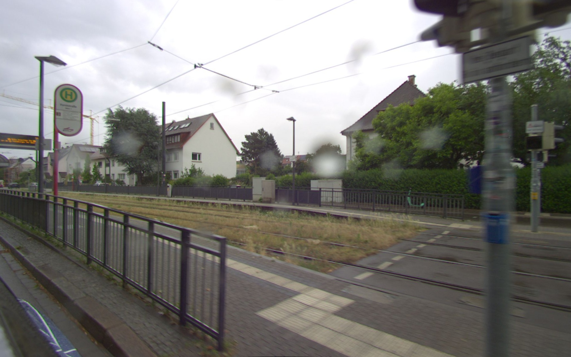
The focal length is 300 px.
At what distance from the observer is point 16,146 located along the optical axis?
13.7 meters

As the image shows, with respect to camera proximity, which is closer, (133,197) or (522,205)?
(522,205)

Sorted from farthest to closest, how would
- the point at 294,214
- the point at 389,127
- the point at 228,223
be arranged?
the point at 389,127, the point at 294,214, the point at 228,223

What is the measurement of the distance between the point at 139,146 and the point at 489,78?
1781 inches

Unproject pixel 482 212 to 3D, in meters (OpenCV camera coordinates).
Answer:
(10.39, 1.77, 15.32)

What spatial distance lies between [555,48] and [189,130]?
164 ft

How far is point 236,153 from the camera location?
5240cm

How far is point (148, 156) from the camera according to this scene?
42802mm

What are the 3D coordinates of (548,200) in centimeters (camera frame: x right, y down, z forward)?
(1244, 105, 1380)

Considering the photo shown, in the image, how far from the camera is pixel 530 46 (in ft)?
5.99

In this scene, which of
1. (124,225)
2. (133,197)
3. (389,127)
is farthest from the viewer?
(133,197)

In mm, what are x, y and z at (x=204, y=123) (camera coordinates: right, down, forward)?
(-12257, -8487, 47448)

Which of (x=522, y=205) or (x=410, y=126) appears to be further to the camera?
(x=410, y=126)

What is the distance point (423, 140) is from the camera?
729 inches

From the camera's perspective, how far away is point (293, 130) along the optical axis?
627 inches

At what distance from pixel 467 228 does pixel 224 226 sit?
26.5 ft

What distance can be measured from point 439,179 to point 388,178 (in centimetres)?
294

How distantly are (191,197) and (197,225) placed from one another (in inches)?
503

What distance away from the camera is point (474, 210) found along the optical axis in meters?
15.8

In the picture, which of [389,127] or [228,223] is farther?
[389,127]

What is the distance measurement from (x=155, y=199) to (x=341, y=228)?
1877cm

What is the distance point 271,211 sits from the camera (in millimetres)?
13854

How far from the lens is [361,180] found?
65.4ft
